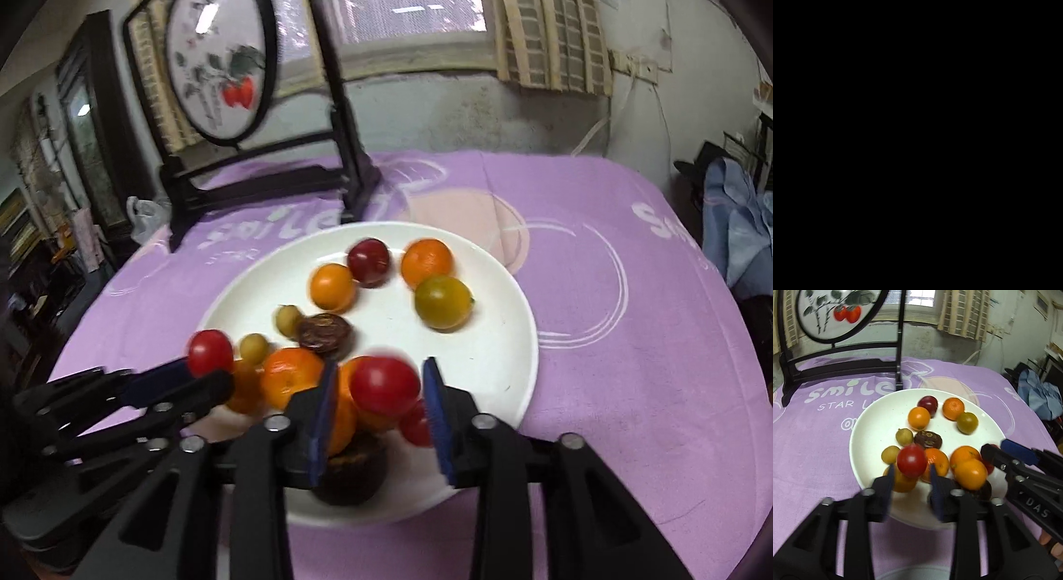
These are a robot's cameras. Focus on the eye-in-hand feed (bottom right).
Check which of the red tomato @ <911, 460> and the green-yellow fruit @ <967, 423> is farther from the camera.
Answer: green-yellow fruit
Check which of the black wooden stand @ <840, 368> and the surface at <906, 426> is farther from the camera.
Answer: black wooden stand @ <840, 368>
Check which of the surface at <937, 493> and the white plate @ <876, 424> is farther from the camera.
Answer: white plate @ <876, 424>
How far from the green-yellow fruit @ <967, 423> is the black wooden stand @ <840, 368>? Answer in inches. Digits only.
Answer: 13.2
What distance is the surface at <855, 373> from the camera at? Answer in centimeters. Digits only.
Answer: 30.9
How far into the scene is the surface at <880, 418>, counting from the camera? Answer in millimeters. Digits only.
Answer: 227
